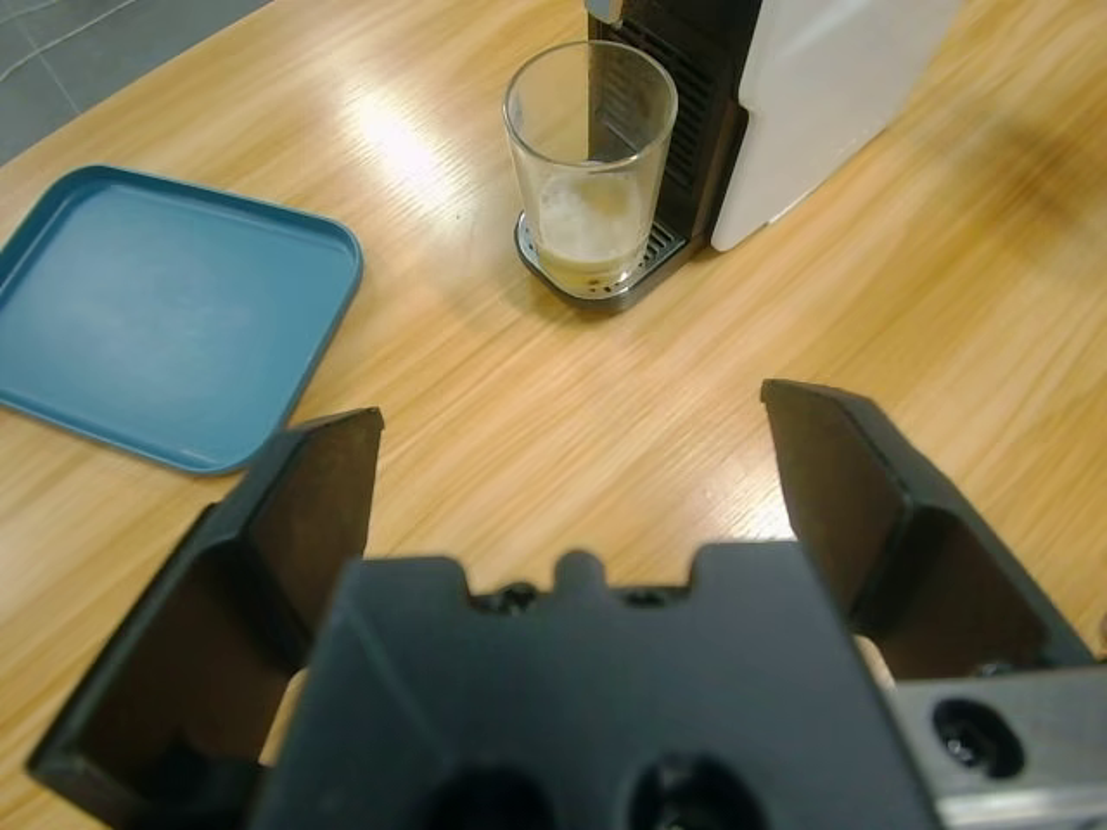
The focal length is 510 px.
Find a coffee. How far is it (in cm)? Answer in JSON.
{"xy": [588, 234], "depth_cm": 24.1}
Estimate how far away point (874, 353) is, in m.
0.289
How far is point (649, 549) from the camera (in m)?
0.259
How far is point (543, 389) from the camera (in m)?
0.287
